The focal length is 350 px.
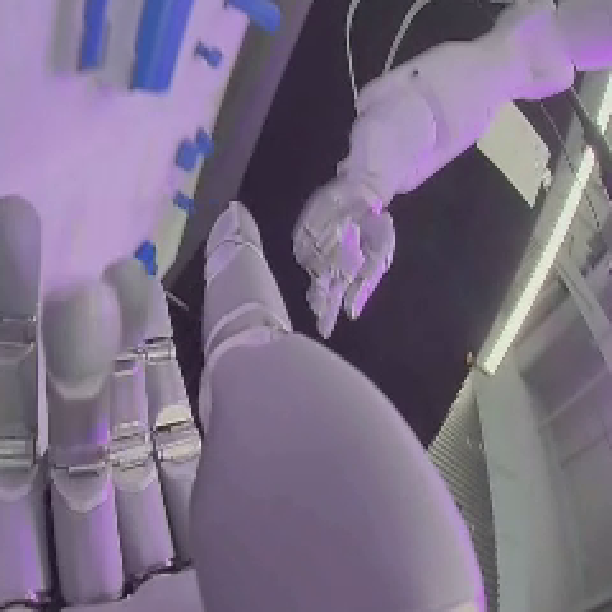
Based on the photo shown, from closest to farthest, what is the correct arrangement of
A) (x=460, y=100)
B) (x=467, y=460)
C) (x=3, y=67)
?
(x=3, y=67) → (x=460, y=100) → (x=467, y=460)

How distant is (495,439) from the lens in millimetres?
2022

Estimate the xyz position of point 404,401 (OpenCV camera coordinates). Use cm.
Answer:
(35.8, 26.6, 120.8)

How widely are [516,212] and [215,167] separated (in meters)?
1.079

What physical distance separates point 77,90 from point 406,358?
1167 millimetres

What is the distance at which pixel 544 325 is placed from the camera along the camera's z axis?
2.850 m

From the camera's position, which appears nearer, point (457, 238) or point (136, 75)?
point (136, 75)

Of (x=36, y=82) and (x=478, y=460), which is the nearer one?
(x=36, y=82)

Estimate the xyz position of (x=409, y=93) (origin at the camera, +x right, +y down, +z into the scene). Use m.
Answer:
(0.126, -0.199, 0.379)

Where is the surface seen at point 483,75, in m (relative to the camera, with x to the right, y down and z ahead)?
(0.235, -0.240, 0.394)

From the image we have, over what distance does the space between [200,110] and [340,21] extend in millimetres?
543

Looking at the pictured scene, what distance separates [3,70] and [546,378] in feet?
11.668

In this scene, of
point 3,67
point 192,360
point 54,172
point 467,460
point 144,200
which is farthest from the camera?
point 467,460

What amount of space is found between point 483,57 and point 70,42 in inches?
18.67

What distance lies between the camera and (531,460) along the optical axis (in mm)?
2216

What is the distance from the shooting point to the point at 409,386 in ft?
3.944

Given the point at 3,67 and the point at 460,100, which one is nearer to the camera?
the point at 3,67

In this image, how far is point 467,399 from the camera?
2057 mm

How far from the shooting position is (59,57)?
106mm

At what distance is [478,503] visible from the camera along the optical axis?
155.9 centimetres

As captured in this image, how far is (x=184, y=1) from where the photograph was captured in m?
0.134

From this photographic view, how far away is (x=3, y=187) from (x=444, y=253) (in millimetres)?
1174

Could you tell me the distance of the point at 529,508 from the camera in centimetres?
184.6
